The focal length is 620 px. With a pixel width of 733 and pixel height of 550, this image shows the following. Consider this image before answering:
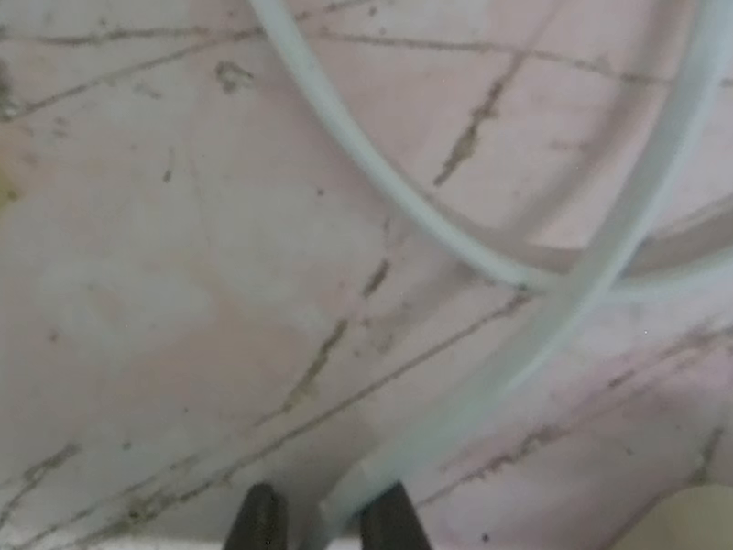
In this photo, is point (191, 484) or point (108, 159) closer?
point (108, 159)

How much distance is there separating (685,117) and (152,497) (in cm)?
9.3

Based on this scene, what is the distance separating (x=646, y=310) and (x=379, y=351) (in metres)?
0.04

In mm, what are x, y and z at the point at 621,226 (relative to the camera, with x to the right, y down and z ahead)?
(34, -7, 86)

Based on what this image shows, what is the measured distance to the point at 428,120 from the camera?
7.8cm

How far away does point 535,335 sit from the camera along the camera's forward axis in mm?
92

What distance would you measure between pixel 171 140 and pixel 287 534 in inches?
2.30

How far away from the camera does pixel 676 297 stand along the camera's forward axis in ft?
0.30

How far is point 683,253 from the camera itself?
0.09 m

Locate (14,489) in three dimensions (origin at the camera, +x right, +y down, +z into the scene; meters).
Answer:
(-0.055, 0.031, 0.099)

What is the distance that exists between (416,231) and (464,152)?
0.01 meters

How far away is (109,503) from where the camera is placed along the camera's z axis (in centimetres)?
10.1

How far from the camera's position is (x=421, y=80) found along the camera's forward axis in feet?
0.25

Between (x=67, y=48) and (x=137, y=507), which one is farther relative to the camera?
(x=137, y=507)

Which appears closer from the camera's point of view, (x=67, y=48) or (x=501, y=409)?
(x=67, y=48)

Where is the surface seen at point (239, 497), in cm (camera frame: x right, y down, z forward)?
(-2.0, 3.2, 10.2)

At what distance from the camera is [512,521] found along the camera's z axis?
0.11 meters

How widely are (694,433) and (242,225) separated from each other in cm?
7.4

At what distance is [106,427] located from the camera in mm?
95

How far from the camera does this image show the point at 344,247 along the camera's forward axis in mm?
85
